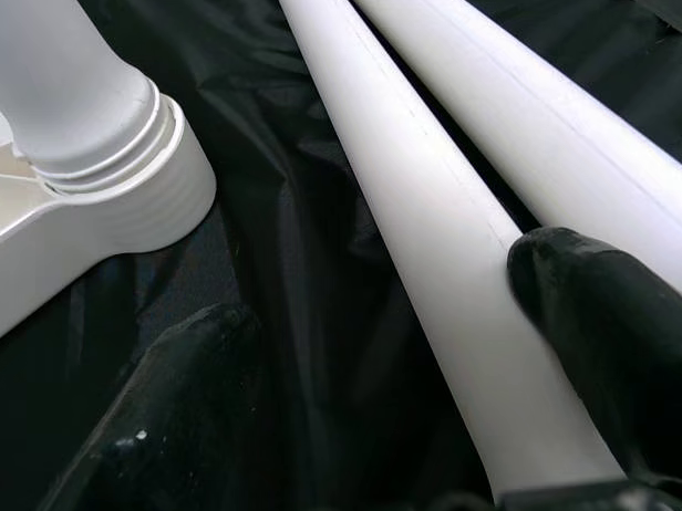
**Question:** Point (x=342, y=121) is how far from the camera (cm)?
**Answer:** 15.8 centimetres

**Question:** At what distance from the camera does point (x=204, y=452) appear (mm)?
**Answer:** 68 millimetres

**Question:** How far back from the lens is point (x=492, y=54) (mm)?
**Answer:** 163 millimetres

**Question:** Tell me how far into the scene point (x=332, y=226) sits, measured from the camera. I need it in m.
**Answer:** 0.174 metres

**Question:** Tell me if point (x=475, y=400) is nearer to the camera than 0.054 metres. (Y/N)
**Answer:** N

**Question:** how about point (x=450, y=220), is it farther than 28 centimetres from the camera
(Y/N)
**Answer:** N

